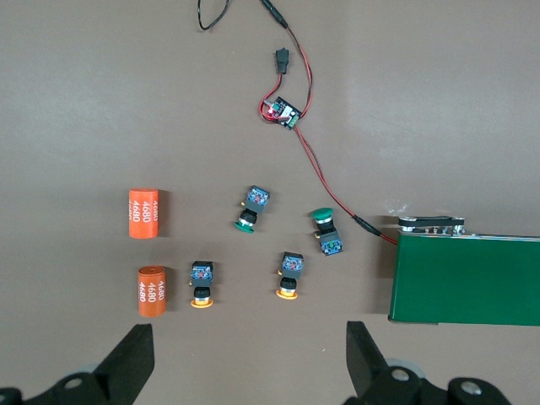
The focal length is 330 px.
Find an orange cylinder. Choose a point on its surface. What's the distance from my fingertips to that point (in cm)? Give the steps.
Where the fingertips would meet: pixel (252, 329), depth ≈ 16.4 cm
Orange cylinder: pixel (150, 274), depth ≈ 56.4 cm
Ahead = object depth - fingertip depth = 56.4 - 16.4 = 40.0 cm
Right of the fingertips ≈ -20.1 cm
Down from the fingertips ≈ 5.6 cm
Straight-line distance = sqrt(ahead^2 + right^2 + down^2) = sqrt(40.0^2 + (-20.1)^2 + 5.6^2) = 45.1 cm
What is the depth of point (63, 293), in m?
0.609
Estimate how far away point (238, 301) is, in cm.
61.5
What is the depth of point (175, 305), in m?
0.616
